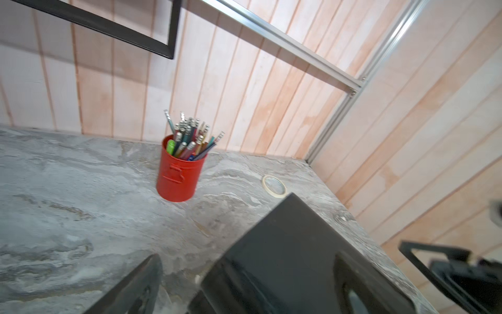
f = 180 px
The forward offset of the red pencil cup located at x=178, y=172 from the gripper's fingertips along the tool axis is 24 centimetres.
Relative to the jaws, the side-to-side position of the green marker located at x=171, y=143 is 14 centimetres left.
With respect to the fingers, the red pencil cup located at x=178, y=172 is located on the left.
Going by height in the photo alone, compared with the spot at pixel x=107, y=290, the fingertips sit higher.
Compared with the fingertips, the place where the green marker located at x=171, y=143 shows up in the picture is higher.
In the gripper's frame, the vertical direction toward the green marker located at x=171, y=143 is down.
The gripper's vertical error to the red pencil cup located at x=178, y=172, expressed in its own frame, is 9 centimetres down.
